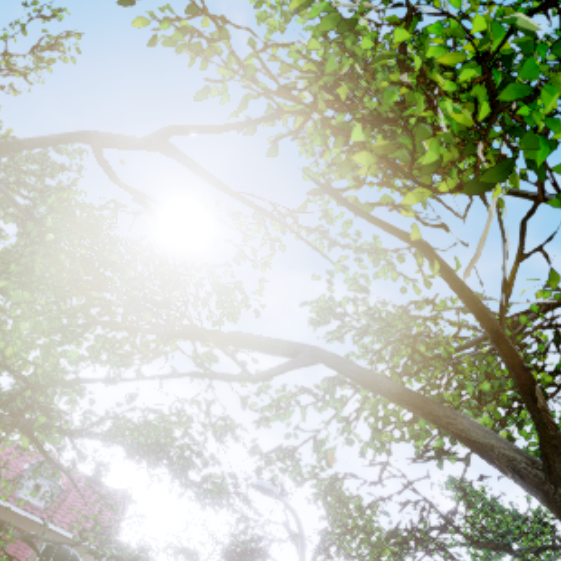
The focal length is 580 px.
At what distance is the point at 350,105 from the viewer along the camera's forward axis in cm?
373

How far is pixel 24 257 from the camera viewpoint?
4450 mm

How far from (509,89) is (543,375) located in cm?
494

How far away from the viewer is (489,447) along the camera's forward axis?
492 cm

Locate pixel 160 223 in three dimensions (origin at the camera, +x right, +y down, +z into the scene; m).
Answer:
(-1.71, -0.79, 7.79)

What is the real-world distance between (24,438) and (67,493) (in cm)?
2950

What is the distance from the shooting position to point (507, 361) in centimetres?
448

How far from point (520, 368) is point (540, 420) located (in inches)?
15.2

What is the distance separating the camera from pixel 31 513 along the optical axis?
2828 centimetres

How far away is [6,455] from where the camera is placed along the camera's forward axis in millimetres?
31954

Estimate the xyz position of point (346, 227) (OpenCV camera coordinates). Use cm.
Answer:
(80, -74, 826)

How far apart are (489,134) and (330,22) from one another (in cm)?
101

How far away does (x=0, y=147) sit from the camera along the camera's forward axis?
776 centimetres

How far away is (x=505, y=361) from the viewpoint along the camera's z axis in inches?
177

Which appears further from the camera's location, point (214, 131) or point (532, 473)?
point (214, 131)

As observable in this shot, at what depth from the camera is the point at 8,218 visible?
507 cm

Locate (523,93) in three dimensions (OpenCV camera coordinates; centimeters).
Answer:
(90, -73, 245)

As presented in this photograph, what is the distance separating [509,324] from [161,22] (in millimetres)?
4959

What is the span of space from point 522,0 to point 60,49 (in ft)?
28.0
